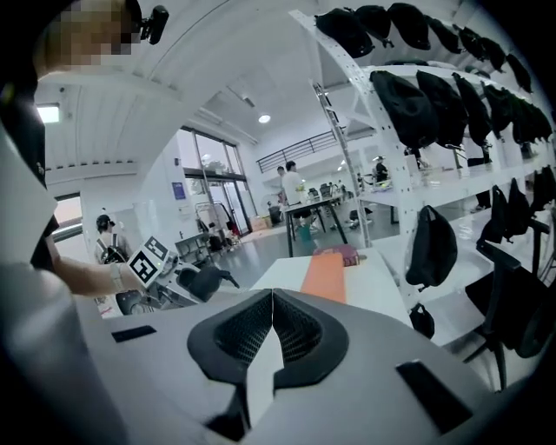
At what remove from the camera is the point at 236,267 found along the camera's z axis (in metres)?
2.24

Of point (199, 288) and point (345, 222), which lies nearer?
point (199, 288)

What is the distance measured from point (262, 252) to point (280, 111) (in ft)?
17.13

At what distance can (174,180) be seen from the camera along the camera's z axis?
2.59m

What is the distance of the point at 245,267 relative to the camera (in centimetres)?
214.0

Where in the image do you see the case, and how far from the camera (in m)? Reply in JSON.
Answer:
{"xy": [349, 255], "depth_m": 0.524}

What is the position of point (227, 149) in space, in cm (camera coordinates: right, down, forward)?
(-196.9, -291.4, 470.3)

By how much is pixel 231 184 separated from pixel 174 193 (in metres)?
2.31

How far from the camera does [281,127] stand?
16.520 feet

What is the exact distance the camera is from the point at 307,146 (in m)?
5.01

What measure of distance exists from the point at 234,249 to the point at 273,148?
455.6 centimetres

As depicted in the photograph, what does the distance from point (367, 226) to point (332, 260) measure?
0.53 metres

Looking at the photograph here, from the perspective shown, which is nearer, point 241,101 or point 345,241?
point 345,241

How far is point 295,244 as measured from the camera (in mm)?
2463

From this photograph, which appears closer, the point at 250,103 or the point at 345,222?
the point at 345,222

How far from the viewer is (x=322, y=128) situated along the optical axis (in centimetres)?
462.2

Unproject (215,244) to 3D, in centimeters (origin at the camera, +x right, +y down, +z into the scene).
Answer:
(-157.7, 60.2, 317.4)

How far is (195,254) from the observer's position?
2.69m
